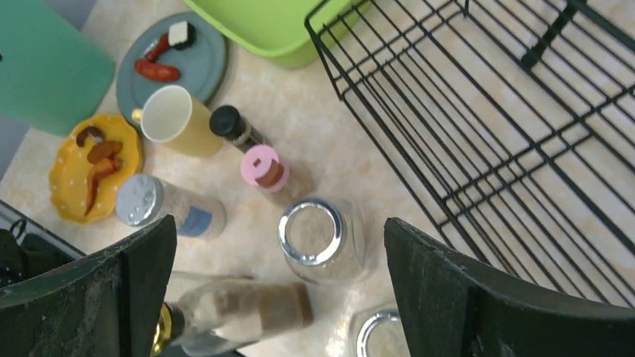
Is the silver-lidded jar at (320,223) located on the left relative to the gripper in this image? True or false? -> false
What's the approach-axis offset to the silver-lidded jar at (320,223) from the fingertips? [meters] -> Looks like 0.119 m.
